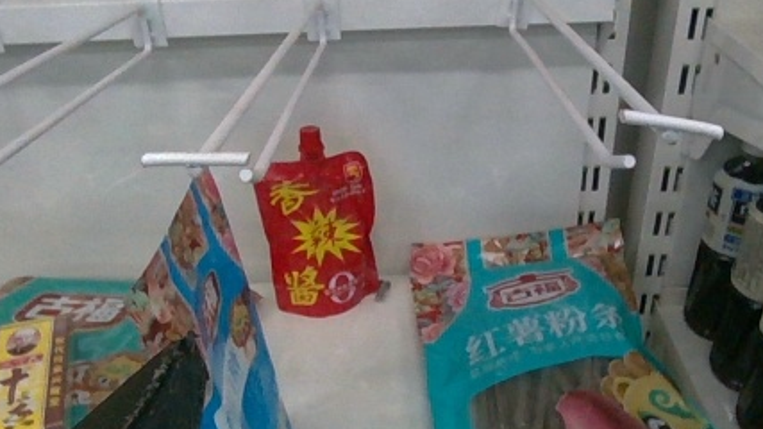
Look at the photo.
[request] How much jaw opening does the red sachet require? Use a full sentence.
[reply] Edge to edge, the red sachet spans 9.3 cm.
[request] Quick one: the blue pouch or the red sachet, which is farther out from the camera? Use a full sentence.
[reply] Between the red sachet and the blue pouch, the one lying at greater depth is the red sachet.
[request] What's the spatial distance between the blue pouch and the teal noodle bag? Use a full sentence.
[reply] Measured point to point, the blue pouch and the teal noodle bag are 22.5 cm apart.
